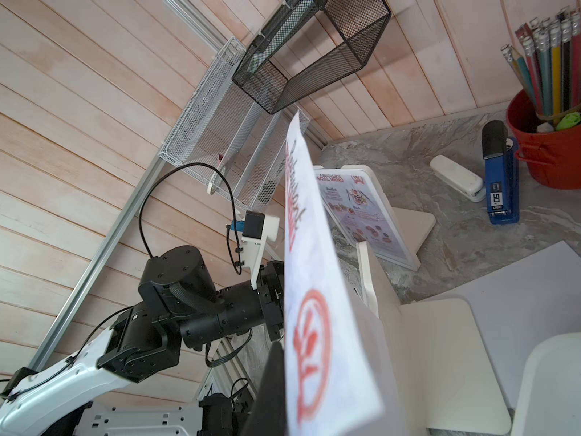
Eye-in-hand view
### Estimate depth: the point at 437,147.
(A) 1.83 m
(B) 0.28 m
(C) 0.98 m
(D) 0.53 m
D

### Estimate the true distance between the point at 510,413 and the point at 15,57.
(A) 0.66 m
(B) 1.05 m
B

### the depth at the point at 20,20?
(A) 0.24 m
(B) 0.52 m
B

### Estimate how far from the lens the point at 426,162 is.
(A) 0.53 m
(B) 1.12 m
A

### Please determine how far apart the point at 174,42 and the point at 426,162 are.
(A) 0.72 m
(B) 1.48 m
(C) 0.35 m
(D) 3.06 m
A

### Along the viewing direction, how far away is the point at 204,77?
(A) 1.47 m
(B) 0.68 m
B

